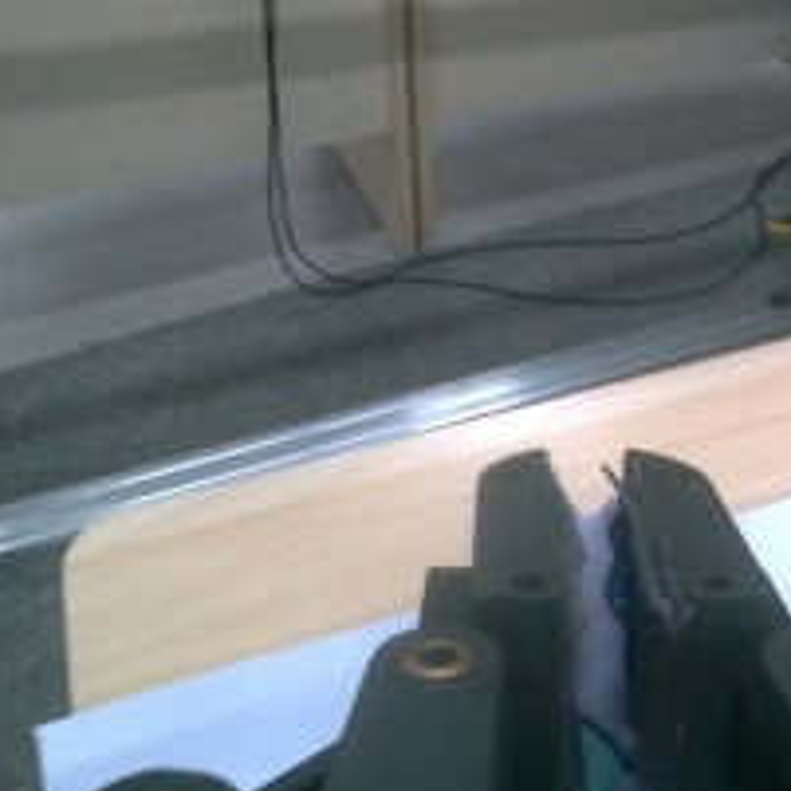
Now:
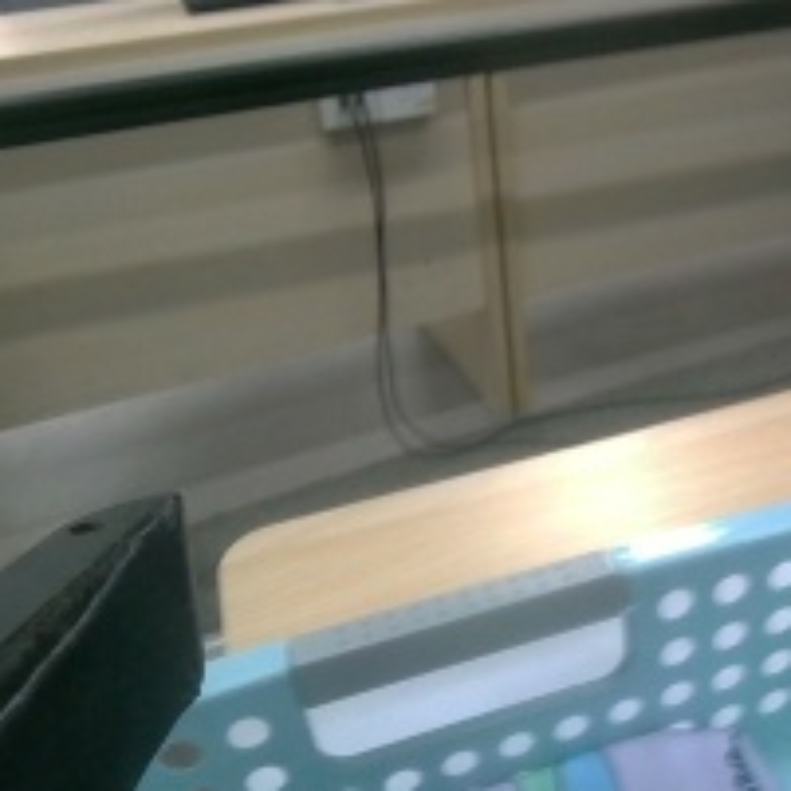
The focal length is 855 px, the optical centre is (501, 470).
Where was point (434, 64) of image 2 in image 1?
out of view
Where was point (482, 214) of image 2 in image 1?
[389, 23]
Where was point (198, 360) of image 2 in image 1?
[60, 175]
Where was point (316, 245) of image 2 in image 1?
[196, 48]
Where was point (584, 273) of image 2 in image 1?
[500, 99]
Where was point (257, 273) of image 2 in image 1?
[126, 77]
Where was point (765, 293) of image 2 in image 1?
[691, 126]
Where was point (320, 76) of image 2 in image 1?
out of view
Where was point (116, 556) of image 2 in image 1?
on the gripper
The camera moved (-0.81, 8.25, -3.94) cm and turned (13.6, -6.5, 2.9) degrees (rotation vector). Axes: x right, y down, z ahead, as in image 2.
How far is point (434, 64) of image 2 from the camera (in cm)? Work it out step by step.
Same point in image 1: out of view, so can't triangulate
Depth by eye ≈ 87.3 cm
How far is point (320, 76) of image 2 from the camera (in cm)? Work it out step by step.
Same point in image 1: out of view, so can't triangulate
Depth by eye ≈ 84.3 cm
